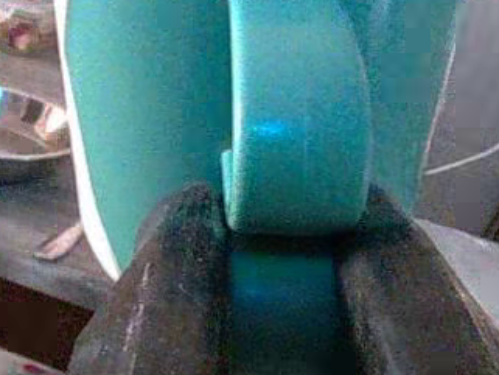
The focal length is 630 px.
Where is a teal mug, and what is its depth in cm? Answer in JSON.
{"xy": [269, 69], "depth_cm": 7.2}
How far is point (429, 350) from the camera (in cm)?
6.0
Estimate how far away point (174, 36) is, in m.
0.092
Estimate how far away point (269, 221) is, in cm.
7.3
